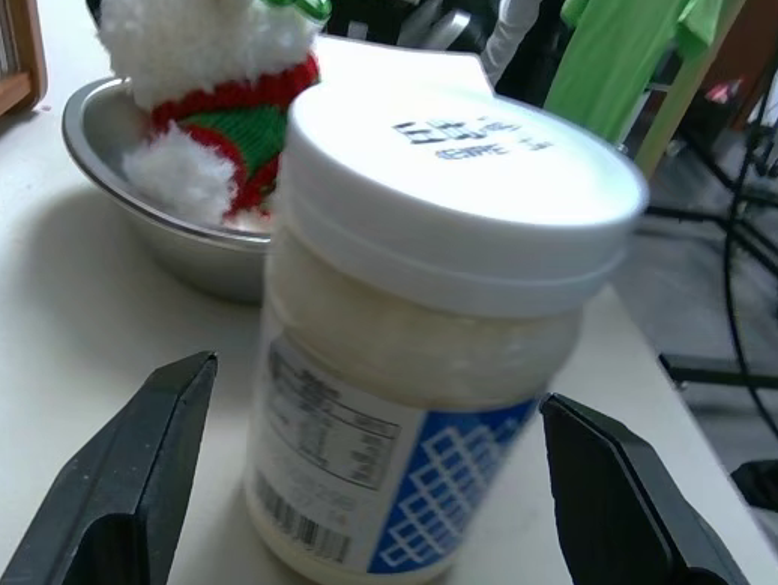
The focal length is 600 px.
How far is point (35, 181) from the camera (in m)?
0.269
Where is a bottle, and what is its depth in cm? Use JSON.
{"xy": [418, 330], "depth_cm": 9.1}
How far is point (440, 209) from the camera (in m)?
0.080
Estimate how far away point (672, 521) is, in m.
0.075
